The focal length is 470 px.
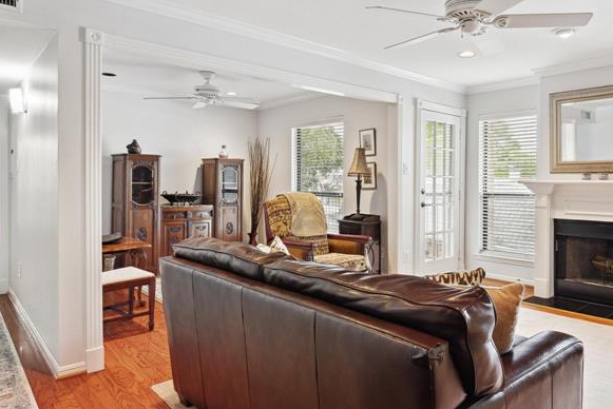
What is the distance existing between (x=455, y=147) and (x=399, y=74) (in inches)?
53.8

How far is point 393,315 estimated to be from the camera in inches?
53.8

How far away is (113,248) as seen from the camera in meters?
4.47

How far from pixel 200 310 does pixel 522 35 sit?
328cm

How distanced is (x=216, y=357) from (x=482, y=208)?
454cm

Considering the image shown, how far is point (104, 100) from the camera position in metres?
6.50

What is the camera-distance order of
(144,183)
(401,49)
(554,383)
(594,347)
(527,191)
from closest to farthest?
(554,383)
(594,347)
(401,49)
(527,191)
(144,183)

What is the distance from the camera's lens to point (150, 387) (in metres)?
3.01

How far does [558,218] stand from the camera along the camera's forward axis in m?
4.68

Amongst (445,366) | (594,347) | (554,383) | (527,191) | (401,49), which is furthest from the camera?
(527,191)

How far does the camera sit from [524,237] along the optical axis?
17.7 feet

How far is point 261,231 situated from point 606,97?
203 inches

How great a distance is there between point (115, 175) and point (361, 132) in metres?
3.20

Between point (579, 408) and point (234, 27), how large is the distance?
3391 millimetres

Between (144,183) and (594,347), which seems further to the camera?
(144,183)

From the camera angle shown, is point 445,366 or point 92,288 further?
point 92,288

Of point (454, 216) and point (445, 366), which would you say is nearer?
point (445, 366)

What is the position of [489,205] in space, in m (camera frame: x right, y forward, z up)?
(2.38, 5.78, -0.01)

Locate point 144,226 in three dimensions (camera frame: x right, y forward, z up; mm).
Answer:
(-1995, 6356, -263)

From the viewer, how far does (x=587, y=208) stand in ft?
14.5

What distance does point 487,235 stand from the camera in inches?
229

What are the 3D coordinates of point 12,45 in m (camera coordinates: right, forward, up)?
(-1.96, 3.51, 1.09)

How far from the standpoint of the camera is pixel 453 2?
104 inches
